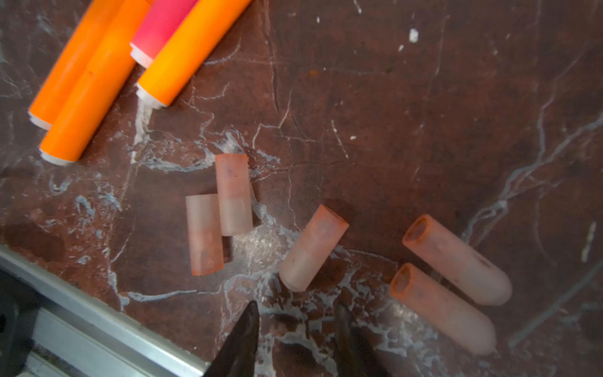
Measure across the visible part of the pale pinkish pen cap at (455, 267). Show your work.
Real size: about 1.5 cm
Edges: (447, 279), (471, 247)
Size in the image = sqrt((471 - 447)^2 + (279 - 247)^2) = 40 px
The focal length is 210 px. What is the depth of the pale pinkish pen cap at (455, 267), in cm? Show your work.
Depth = focal length * real size / size in the image = 210 * 1.5 / 40 = 7.9 cm
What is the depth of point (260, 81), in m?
0.11
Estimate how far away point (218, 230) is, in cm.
10.4
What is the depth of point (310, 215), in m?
0.10
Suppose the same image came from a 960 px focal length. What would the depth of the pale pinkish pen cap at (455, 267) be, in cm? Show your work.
Depth = focal length * real size / size in the image = 960 * 1.5 / 40 = 36.0 cm
